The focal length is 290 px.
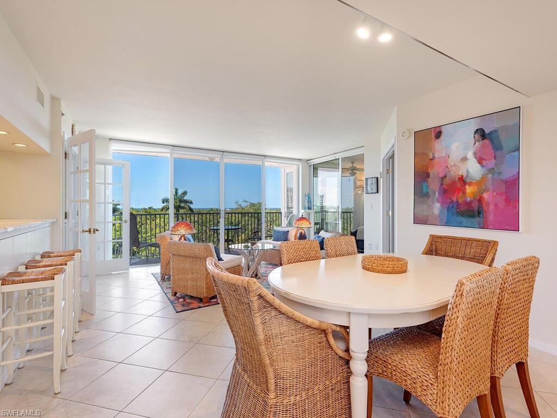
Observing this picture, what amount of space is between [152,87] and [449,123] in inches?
121

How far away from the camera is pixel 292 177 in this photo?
7.96 metres

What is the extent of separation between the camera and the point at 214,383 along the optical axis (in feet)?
6.18

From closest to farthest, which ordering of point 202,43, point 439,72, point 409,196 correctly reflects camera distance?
1. point 202,43
2. point 439,72
3. point 409,196

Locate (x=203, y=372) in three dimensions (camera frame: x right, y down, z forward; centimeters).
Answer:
(-52, 114, 201)

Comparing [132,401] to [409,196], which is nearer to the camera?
[132,401]

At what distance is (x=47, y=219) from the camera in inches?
123

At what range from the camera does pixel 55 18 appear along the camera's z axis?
1.92 m

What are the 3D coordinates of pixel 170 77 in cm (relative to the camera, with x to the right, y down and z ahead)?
(-104, -127, 278)

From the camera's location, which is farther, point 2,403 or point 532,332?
point 532,332

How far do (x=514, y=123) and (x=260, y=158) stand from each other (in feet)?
17.2

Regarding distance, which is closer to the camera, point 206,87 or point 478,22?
point 478,22

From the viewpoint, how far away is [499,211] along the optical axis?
8.40 ft

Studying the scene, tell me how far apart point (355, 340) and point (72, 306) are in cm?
219

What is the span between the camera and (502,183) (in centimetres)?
253

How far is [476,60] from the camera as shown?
185cm

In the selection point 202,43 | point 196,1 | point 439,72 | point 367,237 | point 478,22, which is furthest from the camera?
point 367,237

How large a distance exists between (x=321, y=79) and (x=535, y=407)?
280 centimetres

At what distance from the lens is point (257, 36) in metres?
2.11

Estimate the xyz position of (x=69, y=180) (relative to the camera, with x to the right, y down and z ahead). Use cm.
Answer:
(-246, -33, 340)

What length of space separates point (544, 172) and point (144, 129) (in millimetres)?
4992

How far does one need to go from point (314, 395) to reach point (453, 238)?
200 centimetres

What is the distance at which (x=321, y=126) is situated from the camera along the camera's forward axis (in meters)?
4.55
